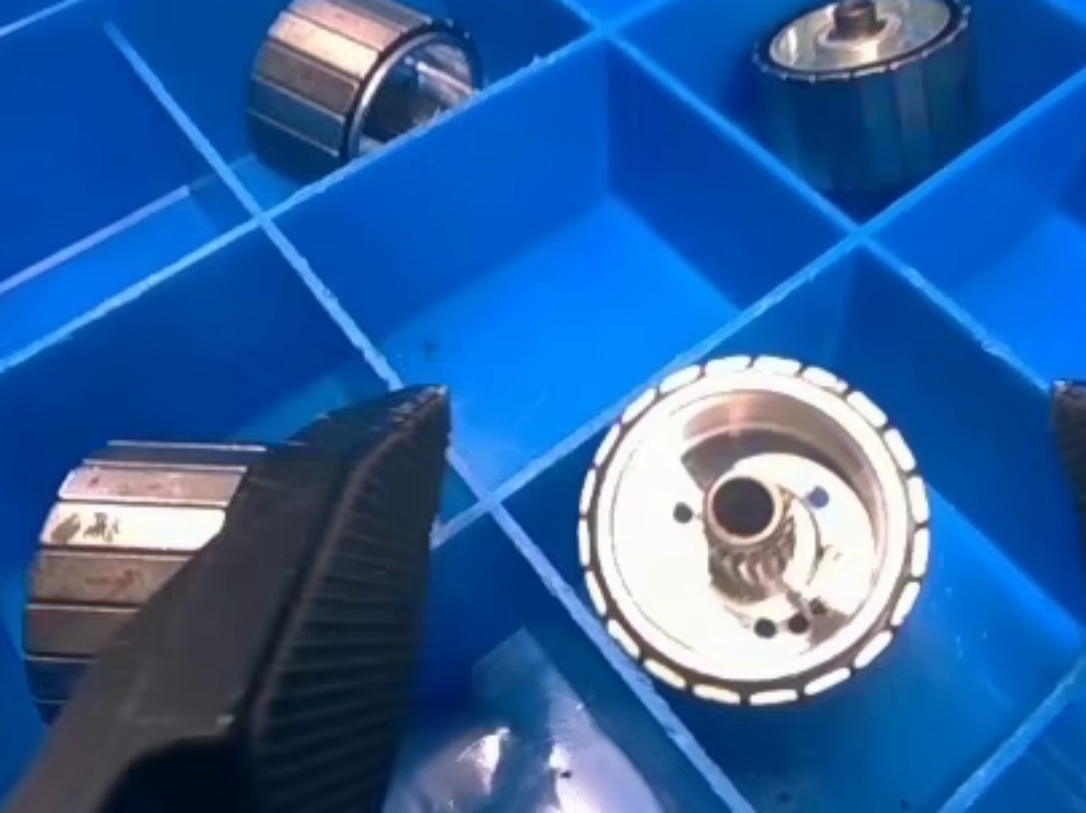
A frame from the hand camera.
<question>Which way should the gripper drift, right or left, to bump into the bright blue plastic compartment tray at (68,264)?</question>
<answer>Left.</answer>
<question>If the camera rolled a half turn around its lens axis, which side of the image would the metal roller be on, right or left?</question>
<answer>Left.</answer>
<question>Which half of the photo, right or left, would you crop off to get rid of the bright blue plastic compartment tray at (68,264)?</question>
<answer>Left.</answer>
